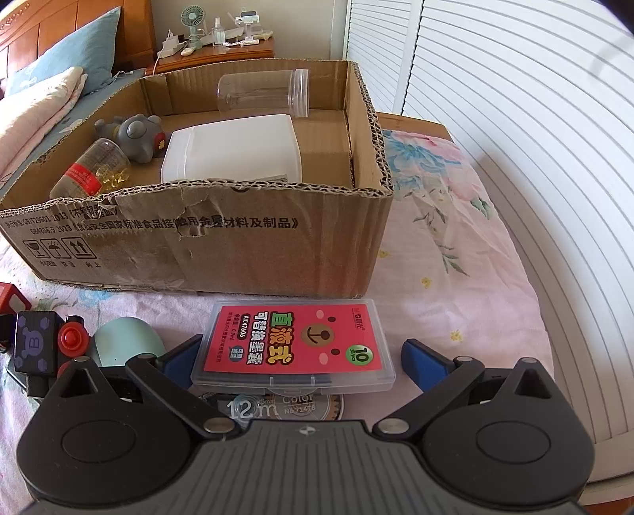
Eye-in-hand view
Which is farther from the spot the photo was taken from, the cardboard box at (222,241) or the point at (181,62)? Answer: the point at (181,62)
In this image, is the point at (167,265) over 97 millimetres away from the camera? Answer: yes
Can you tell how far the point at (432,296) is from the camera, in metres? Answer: 0.168 metres
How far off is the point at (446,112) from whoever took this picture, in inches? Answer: 17.4 inches
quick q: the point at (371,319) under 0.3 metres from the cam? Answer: yes
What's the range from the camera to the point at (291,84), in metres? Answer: 0.246 metres
